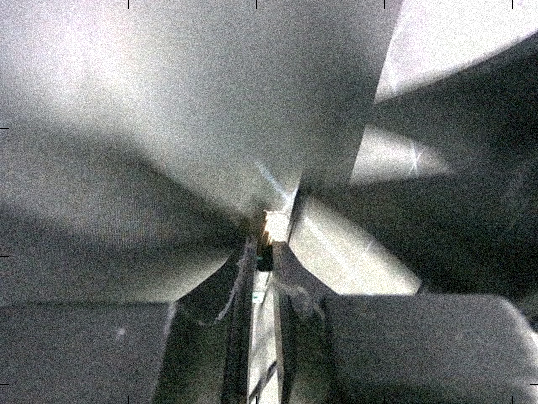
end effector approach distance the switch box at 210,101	2.1 cm
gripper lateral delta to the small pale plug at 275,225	right by 0.6 cm
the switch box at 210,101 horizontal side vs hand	left
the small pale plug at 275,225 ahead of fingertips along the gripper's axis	1.0 cm
